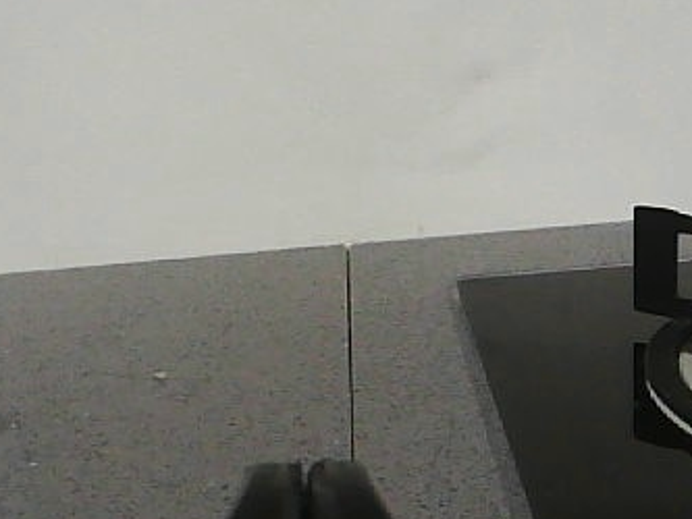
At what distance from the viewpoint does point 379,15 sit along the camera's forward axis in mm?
615

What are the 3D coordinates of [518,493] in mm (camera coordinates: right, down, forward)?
(61, 82, 359)

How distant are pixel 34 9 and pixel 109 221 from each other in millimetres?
136

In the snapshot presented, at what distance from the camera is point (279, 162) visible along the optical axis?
2.108 ft

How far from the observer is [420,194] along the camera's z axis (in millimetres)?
649

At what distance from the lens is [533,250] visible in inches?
24.43

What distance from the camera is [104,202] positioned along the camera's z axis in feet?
2.133

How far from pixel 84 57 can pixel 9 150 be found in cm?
7.7

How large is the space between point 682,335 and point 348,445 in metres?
0.155

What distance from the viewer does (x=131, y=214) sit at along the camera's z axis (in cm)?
65.2

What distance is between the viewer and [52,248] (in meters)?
0.659

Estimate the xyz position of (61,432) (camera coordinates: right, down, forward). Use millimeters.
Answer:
(-120, 74, 428)

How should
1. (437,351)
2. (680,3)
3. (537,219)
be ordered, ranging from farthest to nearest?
1. (537,219)
2. (680,3)
3. (437,351)

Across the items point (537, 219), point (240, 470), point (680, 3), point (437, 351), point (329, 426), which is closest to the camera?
point (240, 470)

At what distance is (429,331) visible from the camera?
0.509m

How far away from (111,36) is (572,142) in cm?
28.9

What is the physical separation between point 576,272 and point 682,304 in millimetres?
106

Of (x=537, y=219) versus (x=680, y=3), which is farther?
(x=537, y=219)

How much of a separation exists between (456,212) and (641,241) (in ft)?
0.669

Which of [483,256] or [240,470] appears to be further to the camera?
[483,256]

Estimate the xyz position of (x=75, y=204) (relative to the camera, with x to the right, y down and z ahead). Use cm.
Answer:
(-17.1, -3.4, 65.0)

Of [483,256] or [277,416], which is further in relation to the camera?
[483,256]

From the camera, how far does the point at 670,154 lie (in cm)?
64.2
